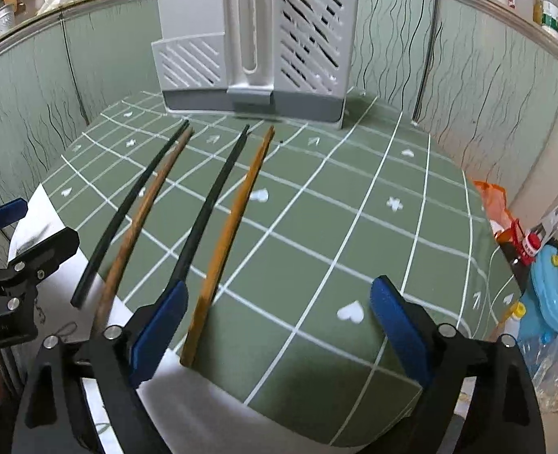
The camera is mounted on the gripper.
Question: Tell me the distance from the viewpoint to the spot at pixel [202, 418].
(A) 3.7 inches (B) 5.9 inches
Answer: (A) 3.7 inches

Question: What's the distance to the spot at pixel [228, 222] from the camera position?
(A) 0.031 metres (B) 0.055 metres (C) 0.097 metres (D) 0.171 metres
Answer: (D) 0.171 metres

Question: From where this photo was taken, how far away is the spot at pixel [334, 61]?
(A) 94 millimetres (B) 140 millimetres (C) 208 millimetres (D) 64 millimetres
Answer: (C) 208 millimetres

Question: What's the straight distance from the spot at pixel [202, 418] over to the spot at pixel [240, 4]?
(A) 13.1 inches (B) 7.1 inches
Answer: (A) 13.1 inches

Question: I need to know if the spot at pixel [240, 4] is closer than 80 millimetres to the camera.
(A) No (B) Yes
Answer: (A) No

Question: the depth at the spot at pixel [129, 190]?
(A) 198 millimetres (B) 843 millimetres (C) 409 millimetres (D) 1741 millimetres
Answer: (A) 198 millimetres

